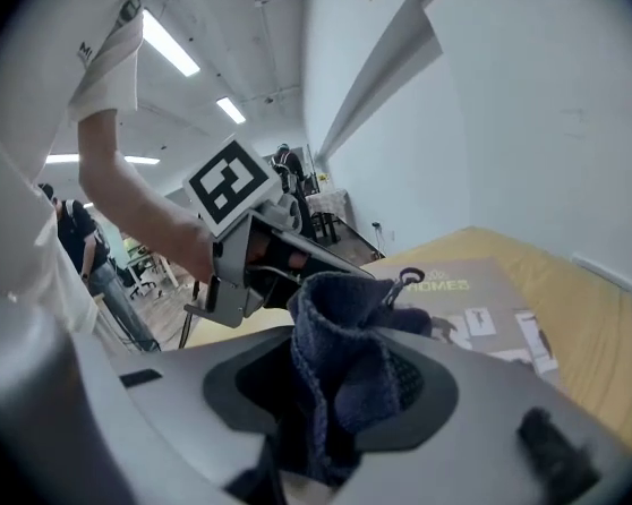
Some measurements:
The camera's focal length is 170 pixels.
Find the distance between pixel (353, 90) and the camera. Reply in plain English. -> The camera is 85.8 cm from pixel (353, 90).
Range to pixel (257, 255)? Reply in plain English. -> It's roughly 14.3 cm from the lens.
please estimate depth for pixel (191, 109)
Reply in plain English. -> 258.1 cm or so.
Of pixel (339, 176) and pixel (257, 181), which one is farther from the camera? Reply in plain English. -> The farther one is pixel (339, 176).
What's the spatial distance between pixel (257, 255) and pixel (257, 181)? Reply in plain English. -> 6.1 cm
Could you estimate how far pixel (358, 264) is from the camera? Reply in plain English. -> It's 192.4 cm away.
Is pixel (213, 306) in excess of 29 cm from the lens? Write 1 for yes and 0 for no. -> 0
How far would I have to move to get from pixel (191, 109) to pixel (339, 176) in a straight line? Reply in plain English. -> The distance is about 365.9 cm.
